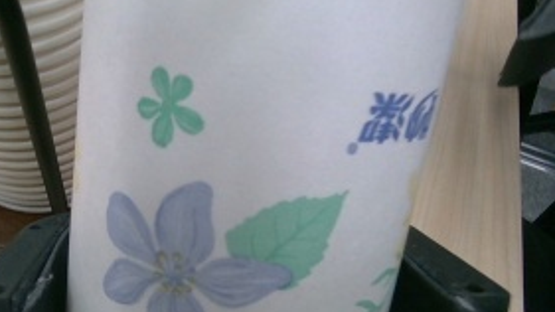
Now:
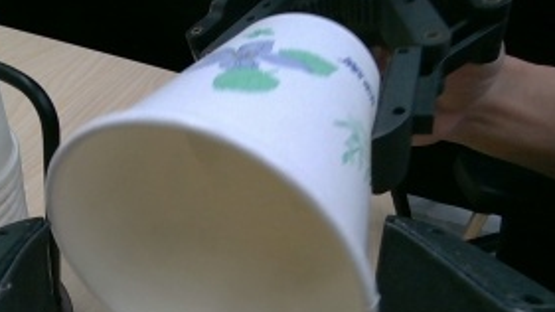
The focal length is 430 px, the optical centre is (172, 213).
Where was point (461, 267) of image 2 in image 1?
on the gripper
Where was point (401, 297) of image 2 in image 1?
on the gripper
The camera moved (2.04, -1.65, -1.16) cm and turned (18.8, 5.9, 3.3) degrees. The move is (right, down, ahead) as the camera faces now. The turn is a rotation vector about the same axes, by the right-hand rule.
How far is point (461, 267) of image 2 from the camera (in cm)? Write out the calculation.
Same point in image 1: it moves with the camera, so can't triangulate
Estimated depth ≈ 6.8 cm
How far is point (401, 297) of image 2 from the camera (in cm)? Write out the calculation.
Same point in image 1: it moves with the camera, so can't triangulate
Estimated depth ≈ 8.2 cm
